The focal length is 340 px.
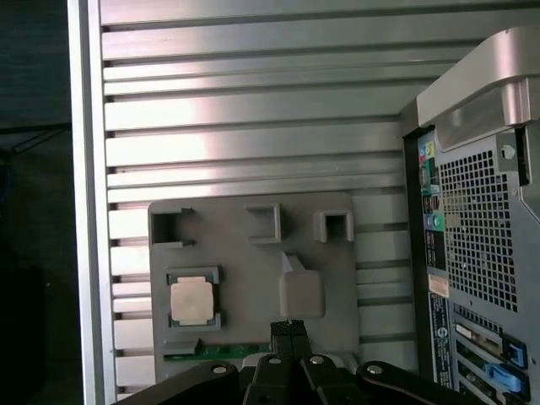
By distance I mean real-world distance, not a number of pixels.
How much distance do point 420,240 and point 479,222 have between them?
0.093 m

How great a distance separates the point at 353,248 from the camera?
358mm

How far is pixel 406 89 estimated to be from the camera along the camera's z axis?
36.6cm

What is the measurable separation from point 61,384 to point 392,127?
1.409 m

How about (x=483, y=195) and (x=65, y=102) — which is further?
(x=65, y=102)

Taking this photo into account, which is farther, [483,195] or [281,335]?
[483,195]

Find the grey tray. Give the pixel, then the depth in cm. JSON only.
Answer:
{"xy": [245, 278], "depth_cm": 35.5}

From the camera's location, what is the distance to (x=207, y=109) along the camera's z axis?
1.205 feet

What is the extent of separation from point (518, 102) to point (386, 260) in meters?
0.203

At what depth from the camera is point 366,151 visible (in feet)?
1.197

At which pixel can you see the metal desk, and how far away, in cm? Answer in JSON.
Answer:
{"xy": [254, 110], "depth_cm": 36.7}

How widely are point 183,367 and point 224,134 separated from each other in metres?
0.252

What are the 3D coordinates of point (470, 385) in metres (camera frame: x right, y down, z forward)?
(0.188, 0.167, 0.309)

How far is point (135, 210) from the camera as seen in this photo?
0.365 meters

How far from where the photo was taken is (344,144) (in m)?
0.365

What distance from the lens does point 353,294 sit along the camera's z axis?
35.5cm

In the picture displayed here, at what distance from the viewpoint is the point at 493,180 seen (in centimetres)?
23.6

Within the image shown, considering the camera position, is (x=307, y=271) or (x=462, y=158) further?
(x=462, y=158)

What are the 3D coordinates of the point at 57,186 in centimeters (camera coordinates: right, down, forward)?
(-77.4, -7.3, 122.1)
